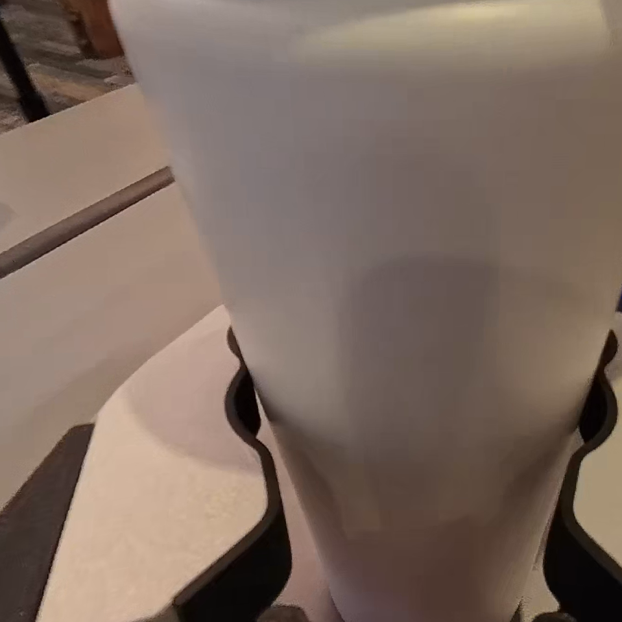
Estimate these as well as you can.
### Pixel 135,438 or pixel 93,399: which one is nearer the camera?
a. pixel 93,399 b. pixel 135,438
b.

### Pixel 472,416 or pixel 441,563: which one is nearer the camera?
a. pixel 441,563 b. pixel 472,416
b.

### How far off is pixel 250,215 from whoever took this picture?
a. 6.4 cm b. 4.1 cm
a.

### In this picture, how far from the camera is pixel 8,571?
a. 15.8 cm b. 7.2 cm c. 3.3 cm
b.

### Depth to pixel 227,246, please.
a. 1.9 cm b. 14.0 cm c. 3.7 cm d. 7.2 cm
d.

